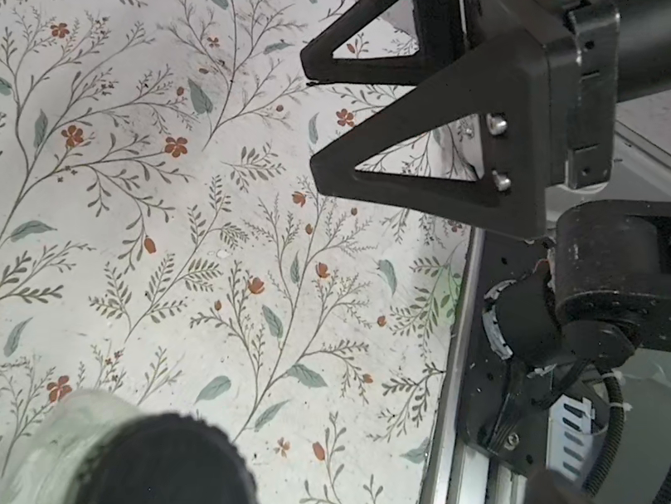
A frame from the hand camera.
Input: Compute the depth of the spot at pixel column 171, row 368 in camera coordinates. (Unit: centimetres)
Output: 34.8 cm.
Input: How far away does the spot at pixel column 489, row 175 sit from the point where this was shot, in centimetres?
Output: 20.1 cm.
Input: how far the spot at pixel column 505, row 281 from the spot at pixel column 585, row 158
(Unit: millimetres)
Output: 310 mm.
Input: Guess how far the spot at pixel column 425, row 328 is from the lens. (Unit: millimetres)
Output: 449 mm.
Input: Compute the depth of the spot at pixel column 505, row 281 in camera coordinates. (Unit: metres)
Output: 0.498 m.
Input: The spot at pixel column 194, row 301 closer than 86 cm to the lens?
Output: Yep.
